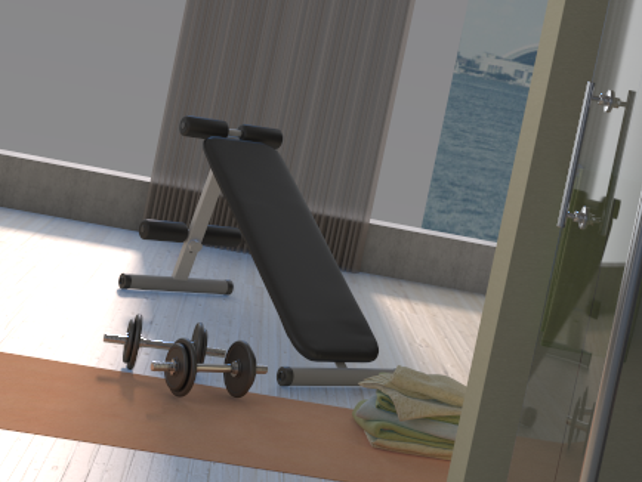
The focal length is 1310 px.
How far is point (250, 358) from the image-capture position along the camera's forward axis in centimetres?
408

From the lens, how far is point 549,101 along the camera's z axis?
3.04 meters

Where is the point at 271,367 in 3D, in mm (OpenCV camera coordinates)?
(-165, 432, 4629)

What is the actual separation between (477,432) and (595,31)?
100 centimetres

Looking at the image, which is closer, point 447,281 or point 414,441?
point 414,441

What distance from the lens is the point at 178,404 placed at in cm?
399

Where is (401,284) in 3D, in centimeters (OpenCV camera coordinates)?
(42, 22, 678)

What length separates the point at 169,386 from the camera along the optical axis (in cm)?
405

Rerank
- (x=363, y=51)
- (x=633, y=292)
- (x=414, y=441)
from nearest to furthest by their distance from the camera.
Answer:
(x=633, y=292) < (x=414, y=441) < (x=363, y=51)

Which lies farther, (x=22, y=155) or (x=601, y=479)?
(x=22, y=155)

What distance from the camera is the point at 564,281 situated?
267 centimetres

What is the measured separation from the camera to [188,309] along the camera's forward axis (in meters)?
5.28

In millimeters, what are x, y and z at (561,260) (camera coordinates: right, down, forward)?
(502, 43, 2722)

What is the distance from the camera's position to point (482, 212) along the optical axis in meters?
37.5

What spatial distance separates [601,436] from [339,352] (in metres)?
2.27

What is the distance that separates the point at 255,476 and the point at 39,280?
82.4 inches

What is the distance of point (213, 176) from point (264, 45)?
150 centimetres

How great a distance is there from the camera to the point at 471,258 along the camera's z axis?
6931mm

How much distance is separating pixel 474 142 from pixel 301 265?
33117 millimetres

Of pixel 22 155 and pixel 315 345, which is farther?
pixel 22 155

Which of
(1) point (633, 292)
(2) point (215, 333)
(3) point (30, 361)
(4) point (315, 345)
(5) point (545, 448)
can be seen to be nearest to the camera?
(1) point (633, 292)

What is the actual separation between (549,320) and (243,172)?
2497mm

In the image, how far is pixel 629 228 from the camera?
2282 millimetres
